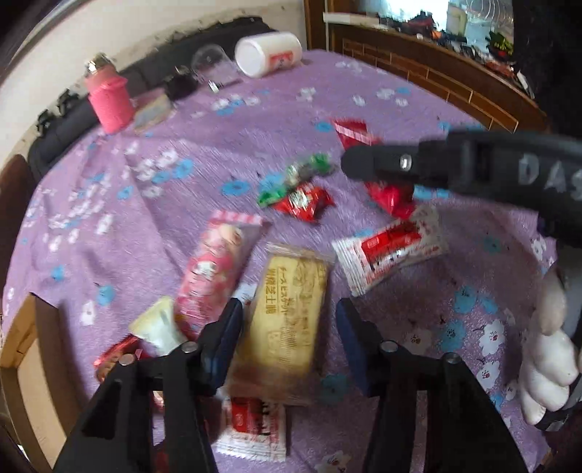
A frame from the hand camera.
Q: closer to camera: the yellow biscuit packet at pixel (287, 320) or the green candy at pixel (291, 178)?
A: yellow biscuit packet
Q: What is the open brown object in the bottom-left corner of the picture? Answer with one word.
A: Box
Q: Can you tell if the red-and-white packet at pixel (389, 251) is more than 80mm away from the camera?
A: Yes.
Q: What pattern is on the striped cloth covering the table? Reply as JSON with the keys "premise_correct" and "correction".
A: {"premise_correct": false, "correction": "The cloth is not striped; it has a floral pattern."}
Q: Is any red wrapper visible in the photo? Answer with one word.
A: Yes
